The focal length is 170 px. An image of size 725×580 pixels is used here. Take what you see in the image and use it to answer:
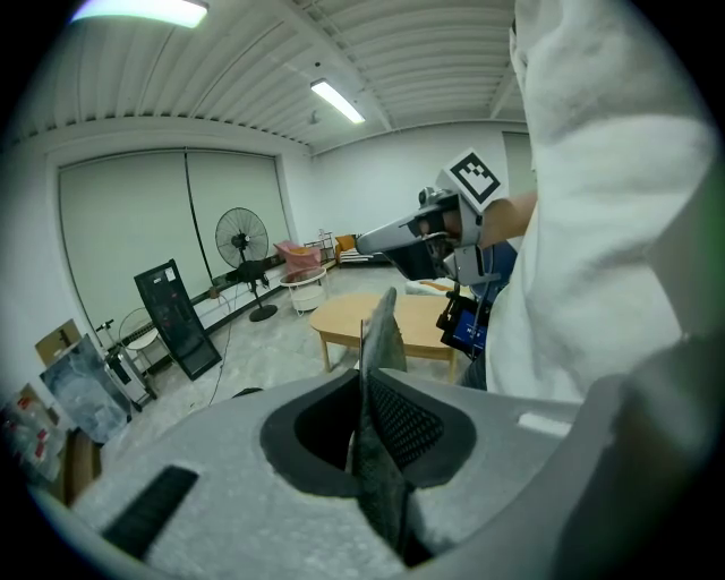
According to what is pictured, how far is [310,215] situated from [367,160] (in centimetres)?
179.9

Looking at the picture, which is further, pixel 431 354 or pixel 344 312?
pixel 344 312

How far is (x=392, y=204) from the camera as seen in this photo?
3473mm

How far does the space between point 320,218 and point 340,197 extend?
73.9 cm

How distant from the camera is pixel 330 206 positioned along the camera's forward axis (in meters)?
3.95

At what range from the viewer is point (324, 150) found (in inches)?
129.31

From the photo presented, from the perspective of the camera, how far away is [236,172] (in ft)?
7.31

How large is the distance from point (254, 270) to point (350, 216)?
8.035 ft

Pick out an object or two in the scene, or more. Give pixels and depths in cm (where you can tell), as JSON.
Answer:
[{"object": "standing fan", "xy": [240, 244], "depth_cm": 188.5}, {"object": "bag", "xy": [380, 341]}]

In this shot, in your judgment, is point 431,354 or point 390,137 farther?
point 390,137

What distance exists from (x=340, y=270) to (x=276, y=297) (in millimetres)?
1520

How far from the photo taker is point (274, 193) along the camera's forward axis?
10.010 ft

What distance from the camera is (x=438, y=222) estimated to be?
183mm

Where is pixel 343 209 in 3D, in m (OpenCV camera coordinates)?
(-0.444, -1.825, 3.870)

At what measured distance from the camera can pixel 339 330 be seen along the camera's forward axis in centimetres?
95.8

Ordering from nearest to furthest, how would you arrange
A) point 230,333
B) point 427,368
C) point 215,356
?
1. point 427,368
2. point 215,356
3. point 230,333

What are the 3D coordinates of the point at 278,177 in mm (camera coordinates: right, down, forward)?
(-1773, -2277, 3036)

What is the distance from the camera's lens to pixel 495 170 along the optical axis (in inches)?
97.30
